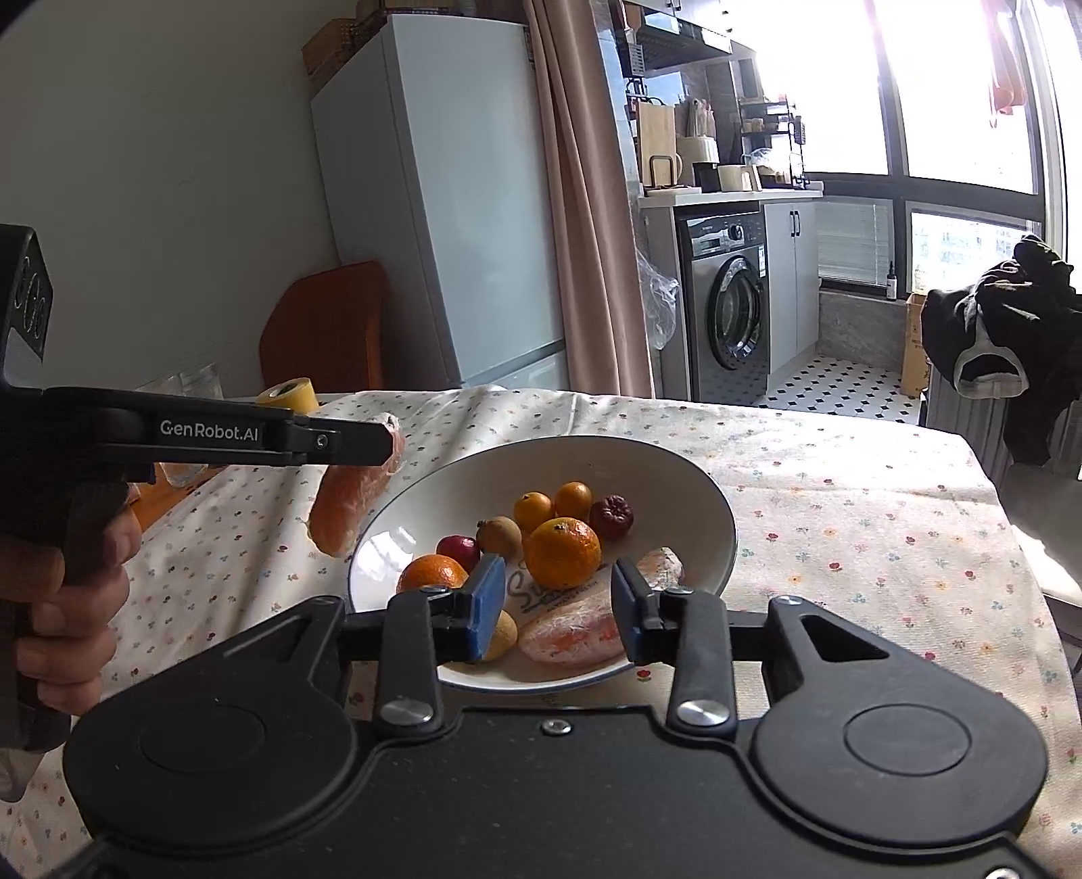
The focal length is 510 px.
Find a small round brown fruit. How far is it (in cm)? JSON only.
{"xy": [610, 514], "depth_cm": 28.4}
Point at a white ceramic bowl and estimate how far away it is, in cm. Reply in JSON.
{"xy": [681, 511], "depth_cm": 27.8}
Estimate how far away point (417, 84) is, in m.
0.822
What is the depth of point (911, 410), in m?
1.788
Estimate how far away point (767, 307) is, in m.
1.941
